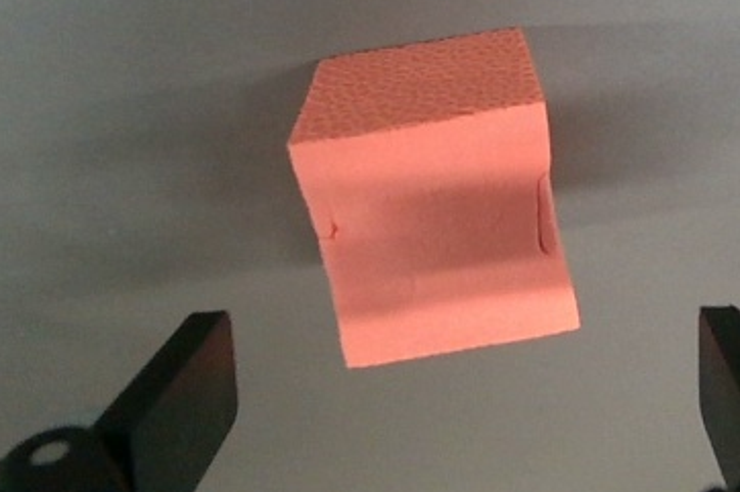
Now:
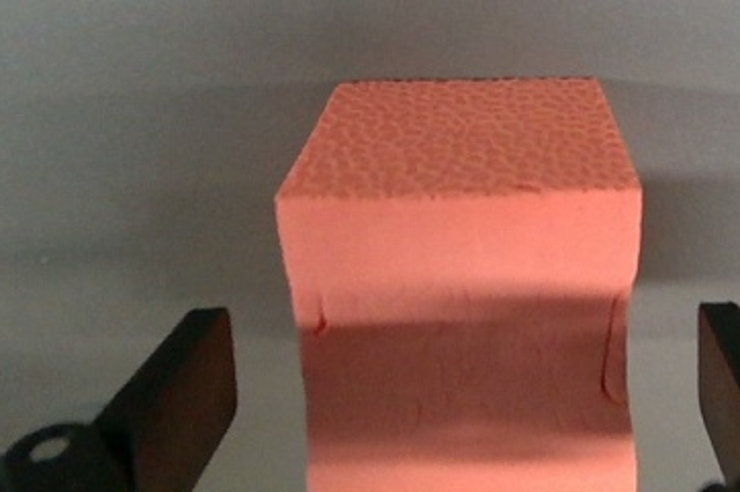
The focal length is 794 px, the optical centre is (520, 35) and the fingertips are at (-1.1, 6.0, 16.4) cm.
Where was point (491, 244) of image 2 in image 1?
[443, 155]
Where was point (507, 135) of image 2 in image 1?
[451, 79]
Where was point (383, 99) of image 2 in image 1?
[356, 66]
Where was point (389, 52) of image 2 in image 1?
[358, 25]
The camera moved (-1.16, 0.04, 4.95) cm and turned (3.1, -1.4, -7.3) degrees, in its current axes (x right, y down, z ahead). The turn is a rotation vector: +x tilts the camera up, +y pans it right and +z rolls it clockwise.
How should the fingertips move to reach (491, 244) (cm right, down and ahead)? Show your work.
In image 1: (443, 155)
Lens distortion: small
With the camera's turn undone = (443, 155) rotated by (-3.1, 1.4, 7.3) degrees = (444, 189)
Disparity in y = 189 - 244 = -55 px
Pixels from centre = 189 - 35 = 154 px
Depth = (focal length * move down - pixels from centre * move ahead) / disparity = (794 * 0.04 - 154 * 4.95) / (-55) = (31.76 - 762.3) / (-55) = -730.54 / (-55) = 13.3 cm
Right of the camera = (x - centre x) * depth / focal length = (491 - 520) * 13.3 / 794 = -0.5 cm
Down from the camera = (y - centre y) * depth / focal length = (244 - 35) * 13.3 / 794 = 3.5 cm
Offset = (right, down, depth) - fingertips = (-0.5, 3.5, 13.3) - (-1.1, 6.0, 16.4) = (0.6, -2.5, -3.1) cm
Would the fingertips close on that exact spot? no
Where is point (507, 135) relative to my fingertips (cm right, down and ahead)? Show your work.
In image 1: (451, 79)
Lens distortion: small
With the camera's turn undone = (451, 79) rotated by (-3.1, 1.4, 7.3) degrees = (462, 114)
Disparity in x = 462 - 507 = -45 px
Pixels from centre = 462 - 520 = -58 px
Depth = (focal length * move right - pixels from centre * move ahead) / disparity = (794 * (-1.16) - (-58) * 4.95) / (-45) = (-921.04 - (-287.1)) / (-45) = -633.94 / (-45) = 14.1 cm
Right of the camera = (x - centre x) * depth / focal length = (507 - 520) * 14.1 / 794 = -0.2 cm
Down from the camera = (y - centre y) * depth / focal length = (135 - 35) * 14.1 / 794 = 1.8 cm
Offset = (right, down, depth) - fingertips = (-0.2, 1.8, 14.1) - (-1.1, 6.0, 16.4) = (0.9, -4.2, -2.3) cm
Would the fingertips close on that exact spot? no
